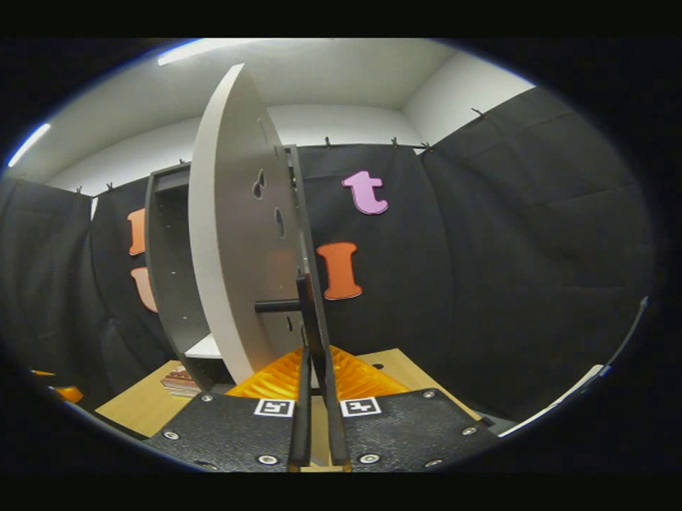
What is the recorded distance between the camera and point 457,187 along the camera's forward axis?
1087mm

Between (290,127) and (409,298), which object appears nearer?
(409,298)

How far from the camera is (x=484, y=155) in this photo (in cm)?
89.7

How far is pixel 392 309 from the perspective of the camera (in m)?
1.107

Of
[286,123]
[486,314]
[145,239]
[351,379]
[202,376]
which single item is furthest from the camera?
[286,123]

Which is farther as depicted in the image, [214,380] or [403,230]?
[403,230]

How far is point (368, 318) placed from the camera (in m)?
1.087

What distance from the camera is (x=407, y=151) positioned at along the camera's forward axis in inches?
48.82

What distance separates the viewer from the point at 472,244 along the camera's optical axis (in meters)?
1.052

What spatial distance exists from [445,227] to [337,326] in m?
0.852

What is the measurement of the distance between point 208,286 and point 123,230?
1355 mm

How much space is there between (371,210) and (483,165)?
698 millimetres

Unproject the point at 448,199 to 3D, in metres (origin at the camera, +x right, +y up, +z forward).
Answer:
(0.621, 0.362, 1.147)

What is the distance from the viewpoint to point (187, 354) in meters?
0.483

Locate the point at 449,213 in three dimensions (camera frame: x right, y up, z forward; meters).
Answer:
(0.617, 0.269, 1.151)

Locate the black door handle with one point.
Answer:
(305, 305)

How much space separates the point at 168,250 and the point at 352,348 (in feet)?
3.193

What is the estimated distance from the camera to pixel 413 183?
1.204 metres
